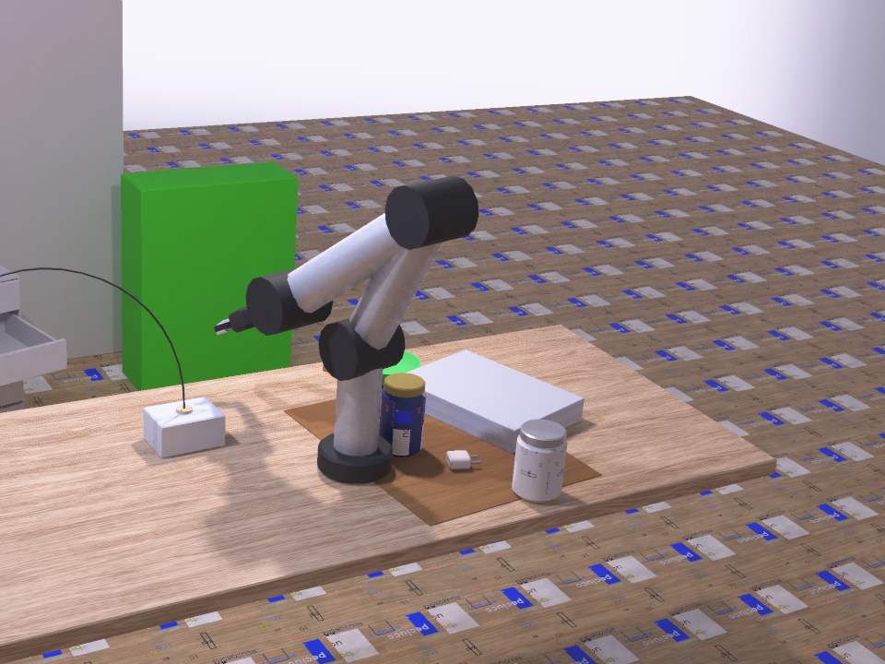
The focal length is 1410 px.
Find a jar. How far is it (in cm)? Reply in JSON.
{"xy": [539, 460], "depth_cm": 199.2}
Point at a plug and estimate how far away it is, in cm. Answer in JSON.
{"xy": [460, 459], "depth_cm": 209.1}
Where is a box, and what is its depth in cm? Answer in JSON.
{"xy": [492, 398], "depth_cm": 224.3}
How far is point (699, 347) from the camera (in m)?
4.62
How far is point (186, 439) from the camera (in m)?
2.07
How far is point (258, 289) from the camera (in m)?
1.96
